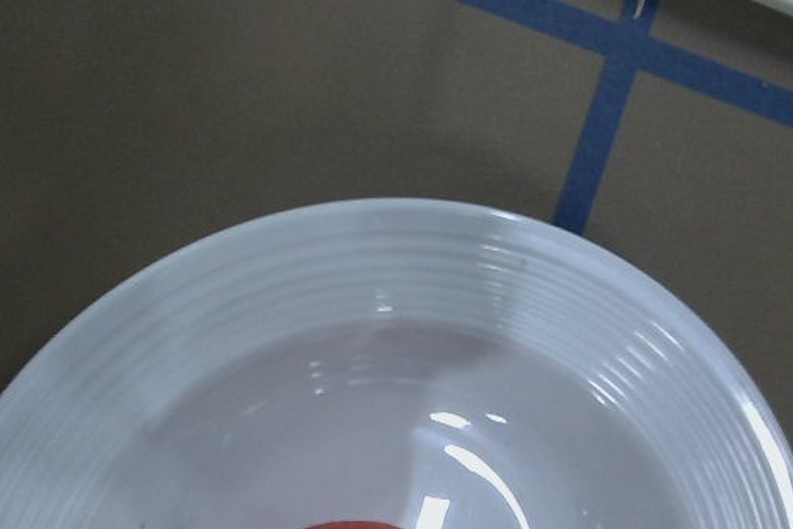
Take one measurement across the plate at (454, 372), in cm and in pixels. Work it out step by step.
Real span ~ 17.6 cm
Opposite edges: (5, 392), (758, 392)
Span in the image = 758 - 5 = 753 px
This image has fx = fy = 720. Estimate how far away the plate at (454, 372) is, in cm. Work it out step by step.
Distance from the camera = focal length * real span / span in the image = 720 * 17.6 / 753 = 16.8 cm
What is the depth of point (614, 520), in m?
0.187
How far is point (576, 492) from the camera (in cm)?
18.9
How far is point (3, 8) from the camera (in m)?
0.187
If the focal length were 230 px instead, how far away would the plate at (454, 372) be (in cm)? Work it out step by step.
Distance from the camera = focal length * real span / span in the image = 230 * 17.6 / 753 = 5.4 cm
